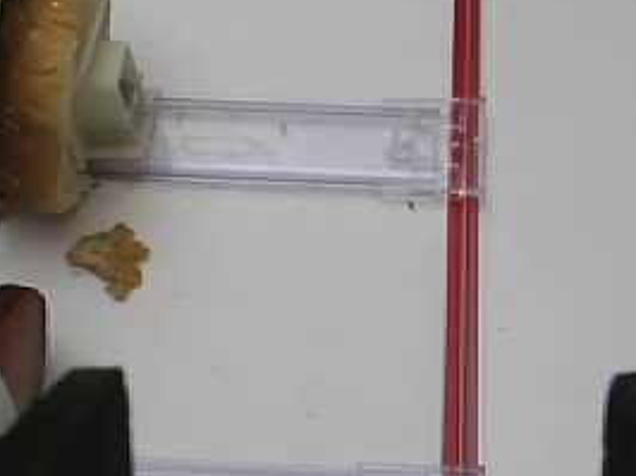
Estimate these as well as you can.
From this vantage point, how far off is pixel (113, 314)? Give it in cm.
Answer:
~37.3 centimeters
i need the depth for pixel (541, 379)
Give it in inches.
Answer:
~14.0 inches
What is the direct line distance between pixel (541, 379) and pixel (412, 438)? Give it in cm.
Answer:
~4.3 centimeters
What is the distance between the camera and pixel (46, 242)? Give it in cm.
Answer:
~38.7 centimeters
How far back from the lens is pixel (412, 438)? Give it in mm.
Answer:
~347 millimeters
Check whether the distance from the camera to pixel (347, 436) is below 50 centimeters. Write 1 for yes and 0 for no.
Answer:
1
